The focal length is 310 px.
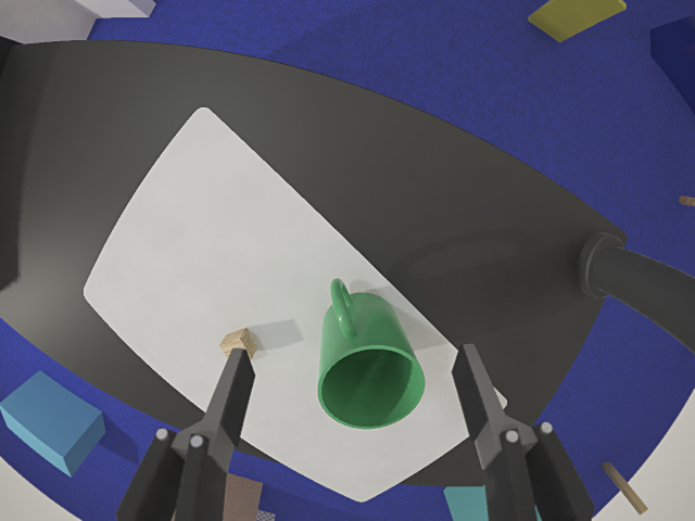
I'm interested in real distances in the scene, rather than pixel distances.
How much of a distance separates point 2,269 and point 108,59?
1.337ft

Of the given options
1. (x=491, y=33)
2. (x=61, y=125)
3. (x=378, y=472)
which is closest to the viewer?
(x=61, y=125)

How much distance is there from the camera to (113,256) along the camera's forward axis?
0.986ft

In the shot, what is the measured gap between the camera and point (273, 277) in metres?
0.315

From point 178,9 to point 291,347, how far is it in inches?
57.44

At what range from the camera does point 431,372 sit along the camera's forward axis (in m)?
0.352

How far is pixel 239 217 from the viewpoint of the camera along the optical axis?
299mm

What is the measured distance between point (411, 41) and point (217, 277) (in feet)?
3.790

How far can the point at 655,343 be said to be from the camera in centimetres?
141.3

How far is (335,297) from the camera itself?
233 mm

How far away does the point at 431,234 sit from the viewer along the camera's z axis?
312mm

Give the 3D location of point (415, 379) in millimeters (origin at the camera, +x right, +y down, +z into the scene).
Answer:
(57, 100, 242)

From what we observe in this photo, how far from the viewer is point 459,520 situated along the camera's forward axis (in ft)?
4.146

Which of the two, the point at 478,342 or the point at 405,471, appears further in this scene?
the point at 405,471

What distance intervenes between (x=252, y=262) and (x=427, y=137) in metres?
0.220

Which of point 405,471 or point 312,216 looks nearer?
point 312,216

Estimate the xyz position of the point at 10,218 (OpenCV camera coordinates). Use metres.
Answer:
(-0.539, -0.067, 0.275)

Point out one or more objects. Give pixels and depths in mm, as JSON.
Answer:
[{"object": "block", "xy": [239, 341], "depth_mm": 301}, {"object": "mug", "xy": [366, 373], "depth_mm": 310}]
